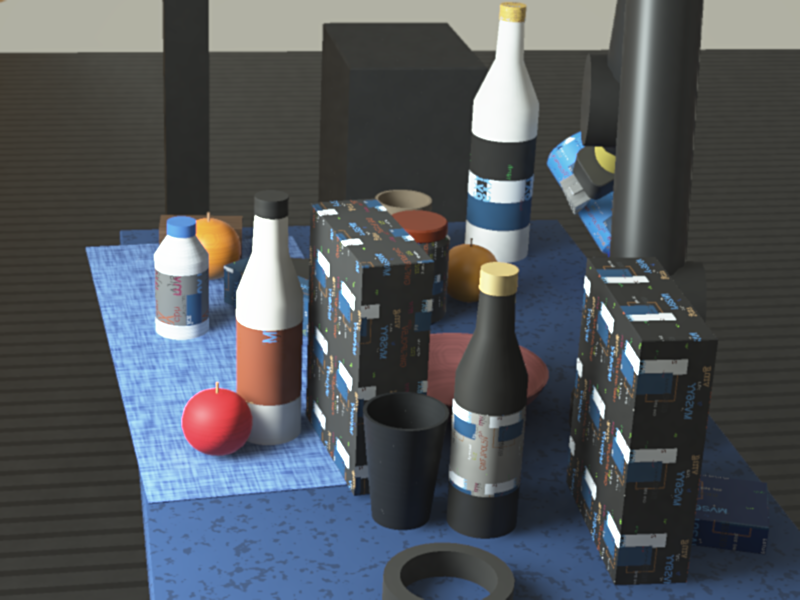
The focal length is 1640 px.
Checking: how far is the bottle at pixel (503, 147) from my camera right now?
(A) 6.2 ft (B) 27.9 ft (C) 2.9 ft (D) 13.2 ft

(A)

Checking: how far is the cup at pixel (403, 456) from my camera right now?
(A) 4.4 ft (B) 0.6 ft (C) 2.2 ft (D) 1.1 ft

(A)

Checking: how far is the spot at pixel (544, 94) from my camera right now?
(A) 10.8 ft (B) 18.9 ft

(B)

Checking: how far is the spot at pixel (114, 586) from my camera right now?
(A) 4.8 ft (B) 2.5 ft (C) 9.2 ft (D) 17.7 ft

(C)

